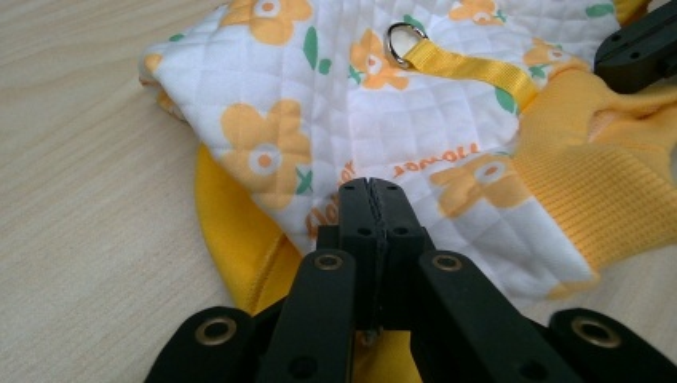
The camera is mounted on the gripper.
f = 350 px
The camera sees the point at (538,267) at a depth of 8.4 cm.
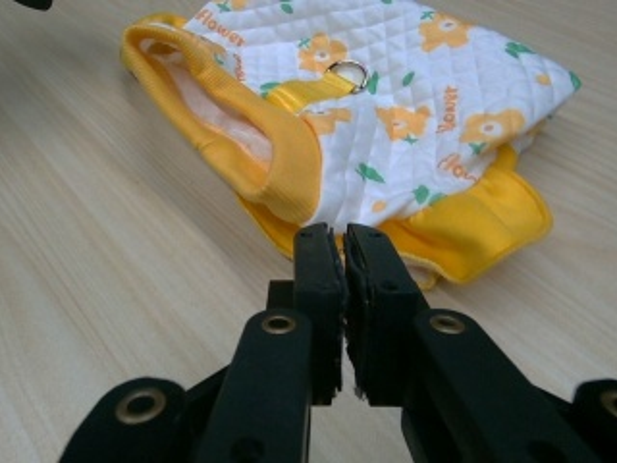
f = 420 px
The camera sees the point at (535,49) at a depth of 27.6 cm.
